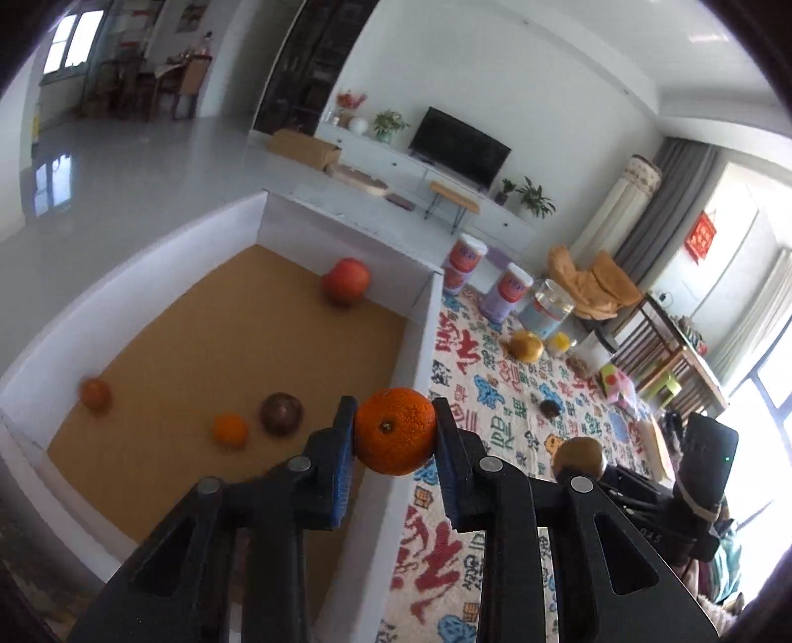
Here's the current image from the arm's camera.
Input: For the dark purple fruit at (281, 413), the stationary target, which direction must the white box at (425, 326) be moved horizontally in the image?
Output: Left
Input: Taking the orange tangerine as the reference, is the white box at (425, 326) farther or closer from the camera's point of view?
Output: Farther
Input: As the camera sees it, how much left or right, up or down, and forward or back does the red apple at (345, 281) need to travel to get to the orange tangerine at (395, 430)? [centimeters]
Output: 6.4 centimetres to the right, then 9.8 centimetres down, then 30.8 centimetres back
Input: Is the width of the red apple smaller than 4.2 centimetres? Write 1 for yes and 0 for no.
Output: 0
